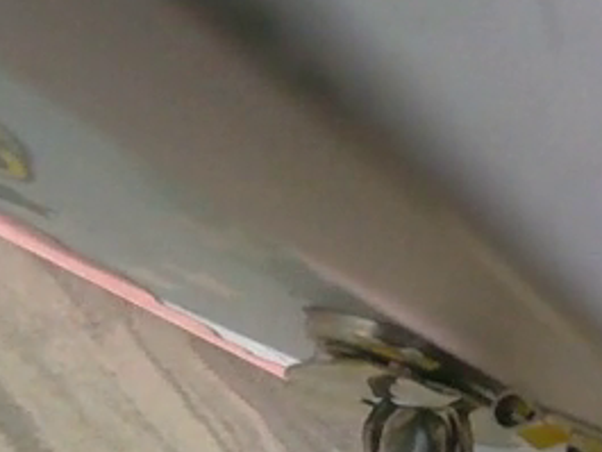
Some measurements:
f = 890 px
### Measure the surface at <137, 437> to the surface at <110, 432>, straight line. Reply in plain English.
About 0.004 m.

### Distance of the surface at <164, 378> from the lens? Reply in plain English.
The depth is 0.106 m.

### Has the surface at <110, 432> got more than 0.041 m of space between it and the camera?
Yes.

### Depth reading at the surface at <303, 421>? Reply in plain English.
Close to 0.121 m.

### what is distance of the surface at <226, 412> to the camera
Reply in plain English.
0.112 m from the camera.

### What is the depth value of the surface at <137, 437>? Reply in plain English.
Maybe 0.104 m.

